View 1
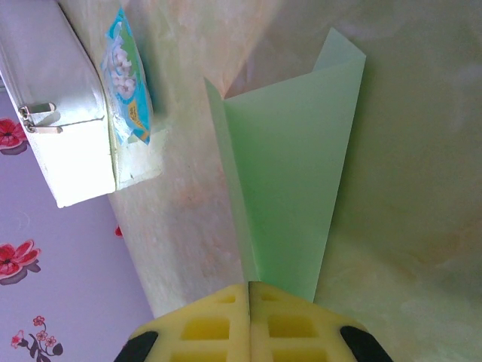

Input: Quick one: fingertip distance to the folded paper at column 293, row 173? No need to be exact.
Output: About 5 centimeters from the folded paper at column 293, row 173.
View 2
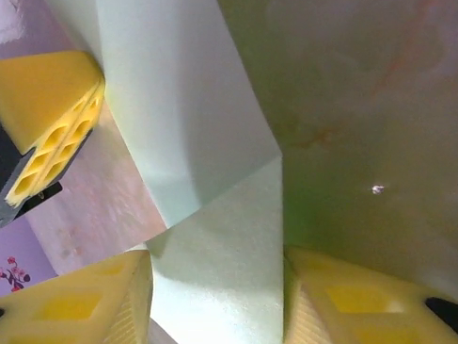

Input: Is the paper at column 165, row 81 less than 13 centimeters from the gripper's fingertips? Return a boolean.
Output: True
